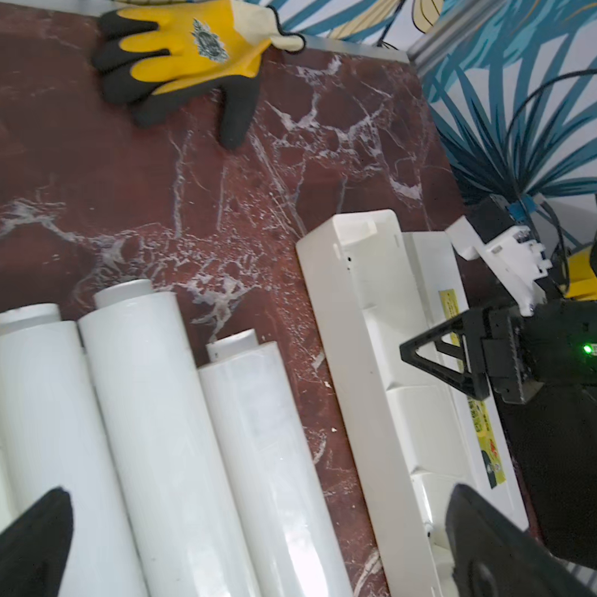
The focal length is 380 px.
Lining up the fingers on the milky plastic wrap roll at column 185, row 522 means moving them 4.4 cm to the left and 13.8 cm down.
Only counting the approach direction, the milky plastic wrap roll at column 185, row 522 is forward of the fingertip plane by 8.5 cm.
